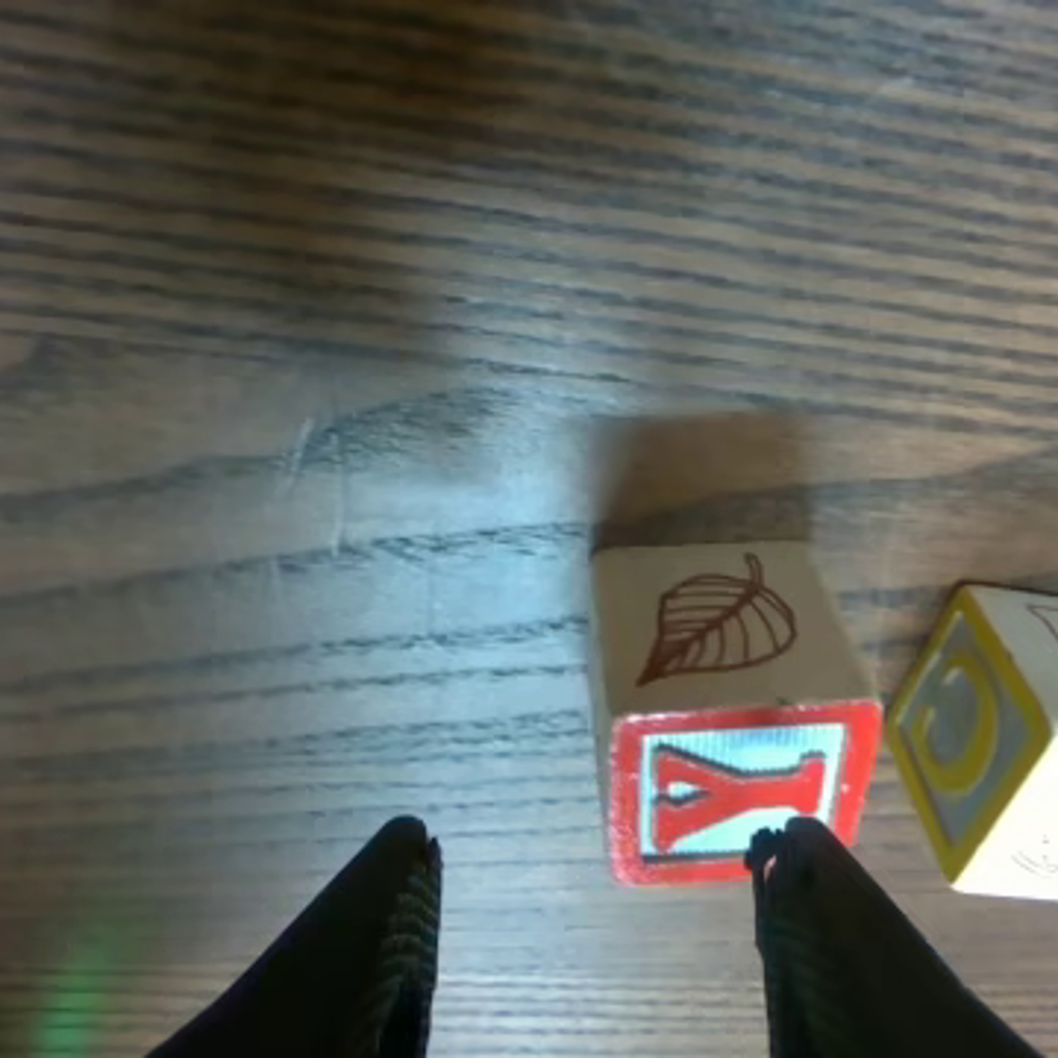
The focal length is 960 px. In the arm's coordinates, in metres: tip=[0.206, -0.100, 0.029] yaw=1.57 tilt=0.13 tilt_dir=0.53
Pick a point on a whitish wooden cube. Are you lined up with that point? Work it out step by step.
Whitish wooden cube: at (736, 692)
Where the gripper would land: (567, 671)
Gap right in the picture: about 0.018 m
Gap up in the picture: about 0.010 m, ignoring height (the point only appears below the landing spot because of the viewpoint)
Picture right, in the arm's axes = (cos(yaw), sin(yaw)) = (cos(1.57), sin(1.57)) = (0.001, 1.000)
Picture up, in the arm's axes = (-sin(yaw), cos(yaw)) = (-1.000, 0.001)
Move = gap right * picture right + gap up * picture up = 0.018 * (0.001, 1.000) + 0.010 * (-1.000, 0.001) = (-0.010, 0.018) m
Goal = tip + move = (0.206, -0.100) + (-0.010, 0.018) = (0.196, -0.082) m
Length of the move = sqrt((-0.010)^2 + 0.018^2) = 0.021 m
Lined up (within 0.02 m)? 0.021 >= 0.02, so no
